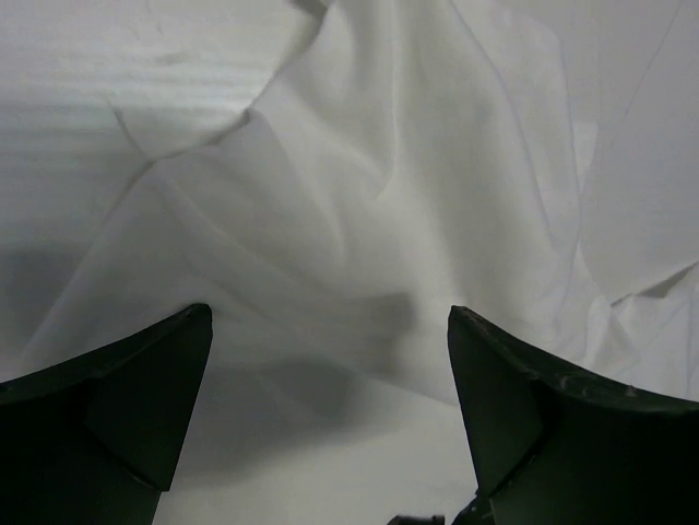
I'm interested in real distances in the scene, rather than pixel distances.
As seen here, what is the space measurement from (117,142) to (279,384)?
10.3 centimetres

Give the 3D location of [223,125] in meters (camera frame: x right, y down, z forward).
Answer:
(-0.038, -0.046, 0.139)

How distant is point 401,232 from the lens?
0.560 ft

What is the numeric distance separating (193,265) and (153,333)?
0.119 feet

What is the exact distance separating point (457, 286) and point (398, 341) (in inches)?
1.39

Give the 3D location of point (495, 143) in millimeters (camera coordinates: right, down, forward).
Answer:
(62, -49, 172)

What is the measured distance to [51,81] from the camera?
4.72 inches

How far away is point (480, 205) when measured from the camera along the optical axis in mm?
178

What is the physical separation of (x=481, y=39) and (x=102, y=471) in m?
0.185

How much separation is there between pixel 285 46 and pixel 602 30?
0.146 m

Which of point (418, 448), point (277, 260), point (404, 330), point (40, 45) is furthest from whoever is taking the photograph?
point (418, 448)

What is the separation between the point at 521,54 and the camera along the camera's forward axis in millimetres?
175

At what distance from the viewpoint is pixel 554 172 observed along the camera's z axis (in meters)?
0.196

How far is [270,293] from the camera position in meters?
0.157

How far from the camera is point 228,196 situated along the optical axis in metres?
0.144

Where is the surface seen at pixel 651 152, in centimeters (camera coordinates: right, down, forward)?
(15.9, -5.8, 21.7)

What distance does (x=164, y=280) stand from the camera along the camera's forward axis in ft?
0.472

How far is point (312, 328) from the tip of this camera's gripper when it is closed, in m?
0.021

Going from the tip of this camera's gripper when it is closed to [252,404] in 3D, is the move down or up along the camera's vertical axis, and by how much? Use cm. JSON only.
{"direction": "down", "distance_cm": 3.7}

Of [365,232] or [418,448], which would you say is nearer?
[365,232]

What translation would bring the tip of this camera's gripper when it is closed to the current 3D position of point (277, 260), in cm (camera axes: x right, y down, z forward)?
(-1.7, -1.9, 0.5)

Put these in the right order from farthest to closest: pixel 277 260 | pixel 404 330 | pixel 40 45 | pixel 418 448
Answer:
pixel 418 448
pixel 404 330
pixel 277 260
pixel 40 45

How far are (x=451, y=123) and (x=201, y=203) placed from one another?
10.0cm

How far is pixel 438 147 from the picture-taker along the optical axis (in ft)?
0.552

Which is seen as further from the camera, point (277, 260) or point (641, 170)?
point (641, 170)

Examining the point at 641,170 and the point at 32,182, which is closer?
the point at 32,182

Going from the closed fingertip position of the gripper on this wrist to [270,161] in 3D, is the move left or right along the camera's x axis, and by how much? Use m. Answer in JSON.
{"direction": "left", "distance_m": 0.019}
